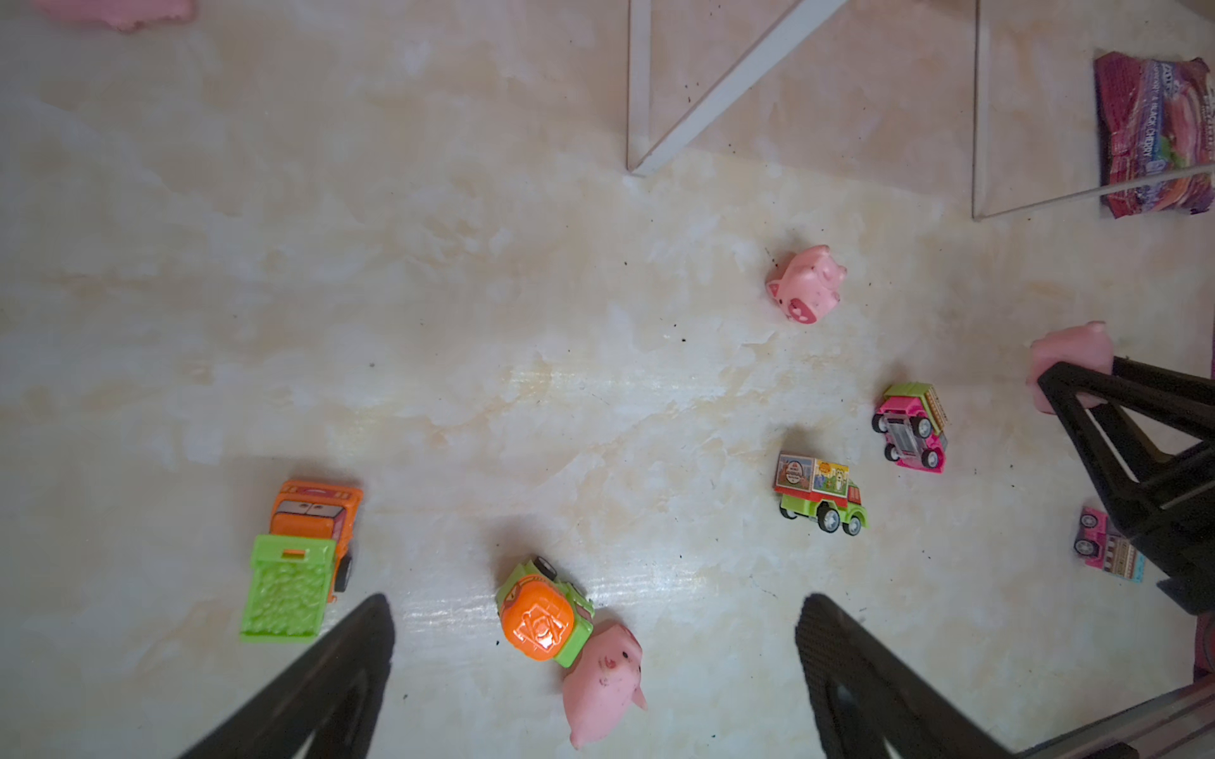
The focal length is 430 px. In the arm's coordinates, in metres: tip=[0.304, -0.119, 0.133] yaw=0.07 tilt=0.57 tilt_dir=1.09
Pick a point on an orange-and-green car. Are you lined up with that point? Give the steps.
Orange-and-green car: at (543, 614)
Where the gripper would land: (513, 483)
Gap right in the image ≈ 0.008 m
Gap up in the image ≈ -0.046 m
Image right, in the arm's axes = (cos(yaw), sin(yaw)) = (cos(0.07), sin(0.07)) = (0.998, 0.070)
Image up, in the arm's axes = (-sin(yaw), cos(yaw)) = (-0.070, 0.998)
Move = gap right * image right + gap up * image up = 0.008 * (0.998, 0.070) + (-0.046) * (-0.070, 0.998) = (0.011, -0.045) m
Goal = tip + move = (0.304, -0.119) + (0.011, -0.045) = (0.315, -0.164) m
Distance to move = sqrt(0.011^2 + (-0.045)^2) = 0.046 m
Lined up (within 0.02 m)? 0.046 >= 0.02, so no
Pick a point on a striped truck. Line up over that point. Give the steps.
Striped truck: at (818, 492)
Where the gripper would land: (513, 483)
Gap right in the image ≈ 0.168 m
Gap up in the image ≈ -0.013 m
Image right, in the arm's axes = (cos(yaw), sin(yaw)) = (cos(0.07), sin(0.07)) = (0.998, 0.070)
Image up, in the arm's axes = (-sin(yaw), cos(yaw)) = (-0.070, 0.998)
Move = gap right * image right + gap up * image up = 0.168 * (0.998, 0.070) + (-0.013) * (-0.070, 0.998) = (0.169, -0.001) m
Goal = tip + move = (0.304, -0.119) + (0.169, -0.001) = (0.473, -0.120) m
Distance to move = sqrt(0.169^2 + (-0.001)^2) = 0.169 m
Lined up to begin with (within 0.02 m)? 0.169 >= 0.02, so no
